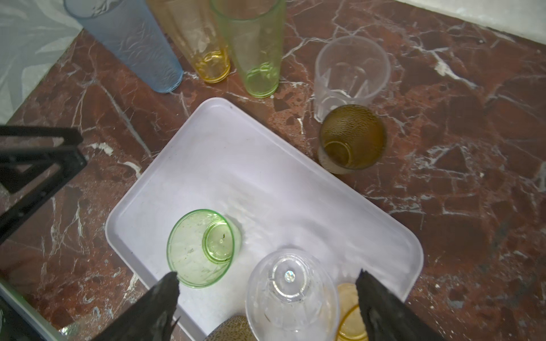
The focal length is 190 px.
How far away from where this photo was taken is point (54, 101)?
1.220ft

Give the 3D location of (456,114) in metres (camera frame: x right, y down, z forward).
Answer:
(0.290, -0.081, 0.293)

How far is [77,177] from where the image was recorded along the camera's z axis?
0.33 metres

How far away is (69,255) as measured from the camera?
0.975ft

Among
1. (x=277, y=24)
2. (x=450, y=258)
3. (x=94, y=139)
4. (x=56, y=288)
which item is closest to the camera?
(x=277, y=24)

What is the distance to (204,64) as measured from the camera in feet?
0.99

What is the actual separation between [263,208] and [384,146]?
0.17m

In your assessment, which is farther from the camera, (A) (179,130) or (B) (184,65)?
(B) (184,65)

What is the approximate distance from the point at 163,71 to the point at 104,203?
22.3cm

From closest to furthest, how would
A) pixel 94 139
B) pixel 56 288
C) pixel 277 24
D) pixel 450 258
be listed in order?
pixel 277 24 → pixel 450 258 → pixel 56 288 → pixel 94 139

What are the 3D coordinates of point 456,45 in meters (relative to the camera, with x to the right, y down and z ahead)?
(0.316, -0.195, 0.319)

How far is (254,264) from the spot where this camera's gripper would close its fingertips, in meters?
0.19

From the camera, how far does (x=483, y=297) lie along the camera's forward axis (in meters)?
0.24

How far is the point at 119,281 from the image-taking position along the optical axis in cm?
28.2

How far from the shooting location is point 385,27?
1.116 feet

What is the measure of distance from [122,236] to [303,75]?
38.0 centimetres

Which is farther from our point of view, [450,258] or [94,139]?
[94,139]

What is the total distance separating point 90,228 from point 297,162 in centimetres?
34.2

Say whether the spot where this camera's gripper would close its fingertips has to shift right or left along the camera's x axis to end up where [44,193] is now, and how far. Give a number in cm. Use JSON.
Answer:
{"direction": "left", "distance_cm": 15.4}

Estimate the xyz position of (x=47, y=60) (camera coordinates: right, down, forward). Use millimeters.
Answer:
(-496, -236, 434)

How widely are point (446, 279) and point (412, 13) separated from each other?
40.5cm

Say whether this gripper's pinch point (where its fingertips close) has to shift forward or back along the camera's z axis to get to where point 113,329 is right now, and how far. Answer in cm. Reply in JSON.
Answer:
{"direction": "back", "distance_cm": 3.2}

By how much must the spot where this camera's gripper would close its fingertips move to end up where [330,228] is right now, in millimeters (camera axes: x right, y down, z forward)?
(90, 24, 173)

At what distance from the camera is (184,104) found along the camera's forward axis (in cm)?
34.2

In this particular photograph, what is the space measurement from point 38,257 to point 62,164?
298 millimetres

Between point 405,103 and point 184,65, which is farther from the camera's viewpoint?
point 184,65

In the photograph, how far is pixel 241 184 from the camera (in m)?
0.29
